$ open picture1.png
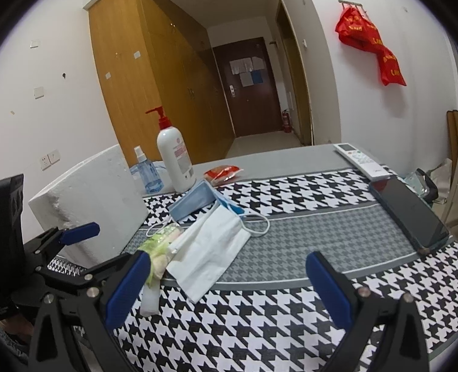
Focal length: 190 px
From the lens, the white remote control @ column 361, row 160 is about 303 millimeters away.
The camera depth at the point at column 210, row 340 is 126 millimeters.
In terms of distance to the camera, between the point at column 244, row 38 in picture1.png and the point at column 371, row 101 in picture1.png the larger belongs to the point at column 244, row 38 in picture1.png.
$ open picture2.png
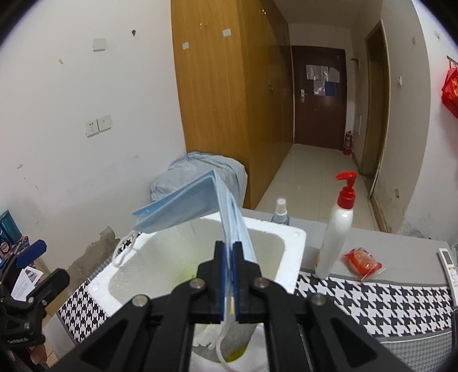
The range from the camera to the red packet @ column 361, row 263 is 269 millimeters.
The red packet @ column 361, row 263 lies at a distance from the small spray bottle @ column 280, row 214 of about 199 millimeters.
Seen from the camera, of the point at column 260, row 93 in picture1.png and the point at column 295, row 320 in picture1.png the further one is the point at column 260, row 93 in picture1.png.
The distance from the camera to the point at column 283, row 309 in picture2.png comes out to 57 millimeters.
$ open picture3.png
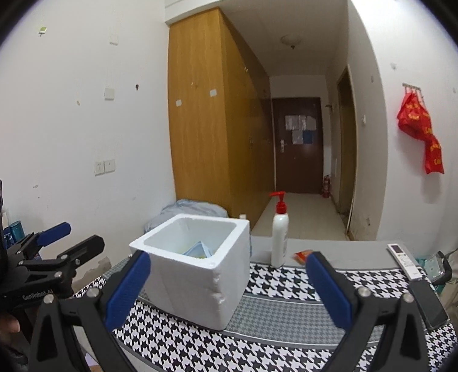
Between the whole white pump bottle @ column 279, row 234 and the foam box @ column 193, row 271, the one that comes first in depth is the foam box.
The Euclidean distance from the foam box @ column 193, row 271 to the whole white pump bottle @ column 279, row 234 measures 254 millimeters.
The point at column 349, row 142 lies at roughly 2235 millimeters from the camera.
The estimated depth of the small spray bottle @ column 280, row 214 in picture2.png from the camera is 307 millimeters.
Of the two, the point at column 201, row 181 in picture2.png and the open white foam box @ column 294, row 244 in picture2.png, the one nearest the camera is the point at column 201, row 181 in picture2.png.
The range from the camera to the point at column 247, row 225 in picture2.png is 205 millimeters.
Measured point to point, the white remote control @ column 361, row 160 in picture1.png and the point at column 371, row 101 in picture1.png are 1073 millimeters apart.
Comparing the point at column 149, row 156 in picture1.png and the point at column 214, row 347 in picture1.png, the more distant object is the point at column 149, row 156 in picture1.png.
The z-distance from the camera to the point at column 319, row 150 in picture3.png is 3426 millimeters.
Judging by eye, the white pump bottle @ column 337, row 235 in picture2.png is 235 millimeters from the camera.
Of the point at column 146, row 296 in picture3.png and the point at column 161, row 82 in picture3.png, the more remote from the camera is the point at column 161, row 82 in picture3.png.
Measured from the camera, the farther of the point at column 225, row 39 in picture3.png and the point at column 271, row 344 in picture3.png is the point at column 225, row 39 in picture3.png.
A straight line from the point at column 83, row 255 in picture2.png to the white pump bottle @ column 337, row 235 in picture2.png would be 1232 millimeters long.
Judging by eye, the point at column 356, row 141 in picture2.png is 2503 millimeters from the camera.
